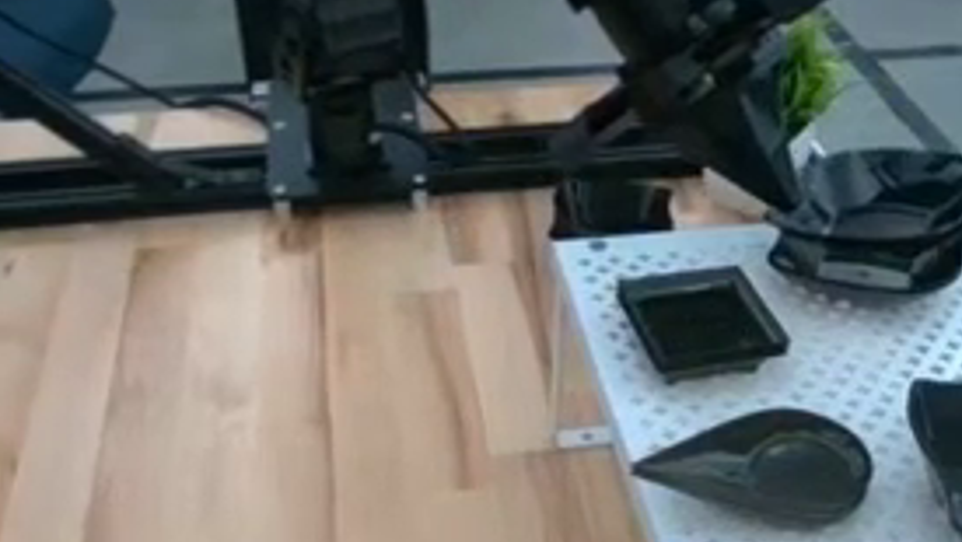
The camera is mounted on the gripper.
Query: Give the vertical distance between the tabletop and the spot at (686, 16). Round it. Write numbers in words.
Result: twenty-six centimetres
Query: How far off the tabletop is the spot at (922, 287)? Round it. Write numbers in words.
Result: fourteen centimetres
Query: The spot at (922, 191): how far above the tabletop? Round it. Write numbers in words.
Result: sixteen centimetres
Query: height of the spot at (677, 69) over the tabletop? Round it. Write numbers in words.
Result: twenty-four centimetres
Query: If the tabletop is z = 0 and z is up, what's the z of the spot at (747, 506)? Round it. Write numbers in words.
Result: fourteen centimetres
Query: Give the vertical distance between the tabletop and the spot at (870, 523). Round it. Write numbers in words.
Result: thirteen centimetres
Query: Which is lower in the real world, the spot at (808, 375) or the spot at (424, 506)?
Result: the spot at (424, 506)
